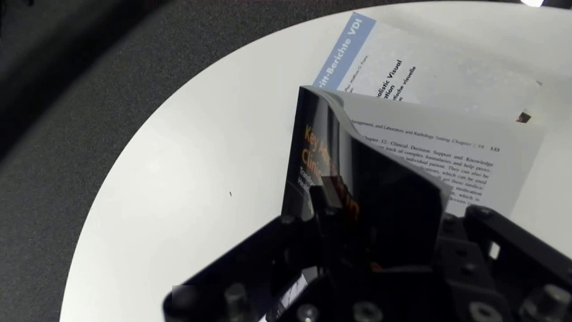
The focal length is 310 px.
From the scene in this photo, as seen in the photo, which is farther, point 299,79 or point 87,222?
point 87,222

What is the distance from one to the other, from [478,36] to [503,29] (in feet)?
0.073

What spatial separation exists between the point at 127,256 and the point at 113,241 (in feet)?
0.168

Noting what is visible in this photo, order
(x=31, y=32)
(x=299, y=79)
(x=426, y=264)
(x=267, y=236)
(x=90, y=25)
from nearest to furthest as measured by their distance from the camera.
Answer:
1. (x=426, y=264)
2. (x=267, y=236)
3. (x=299, y=79)
4. (x=90, y=25)
5. (x=31, y=32)

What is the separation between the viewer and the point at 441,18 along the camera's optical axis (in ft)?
1.169

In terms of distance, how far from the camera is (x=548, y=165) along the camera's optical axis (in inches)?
11.94

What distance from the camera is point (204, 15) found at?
1598mm

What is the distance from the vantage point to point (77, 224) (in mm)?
2119

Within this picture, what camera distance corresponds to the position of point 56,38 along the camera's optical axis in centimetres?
228.8

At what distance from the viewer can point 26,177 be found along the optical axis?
2458mm

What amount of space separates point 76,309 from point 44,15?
2629mm

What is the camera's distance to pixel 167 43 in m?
1.724

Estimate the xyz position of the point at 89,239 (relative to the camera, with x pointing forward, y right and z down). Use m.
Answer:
(0.649, -0.408, 0.168)

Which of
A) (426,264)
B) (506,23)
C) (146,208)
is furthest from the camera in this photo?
(146,208)

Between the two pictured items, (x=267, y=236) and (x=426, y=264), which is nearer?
(x=426, y=264)

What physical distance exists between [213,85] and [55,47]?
2473 millimetres

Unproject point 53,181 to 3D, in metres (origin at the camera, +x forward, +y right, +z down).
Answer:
(2.262, -1.682, 0.157)

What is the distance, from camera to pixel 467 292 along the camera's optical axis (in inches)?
3.01

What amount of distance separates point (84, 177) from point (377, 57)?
7.394 feet

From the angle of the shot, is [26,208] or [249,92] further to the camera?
[26,208]

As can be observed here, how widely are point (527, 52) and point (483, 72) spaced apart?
58mm

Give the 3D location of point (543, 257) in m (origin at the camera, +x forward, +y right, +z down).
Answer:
(0.096, 0.082, 0.030)

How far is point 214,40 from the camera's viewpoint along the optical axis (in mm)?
1559
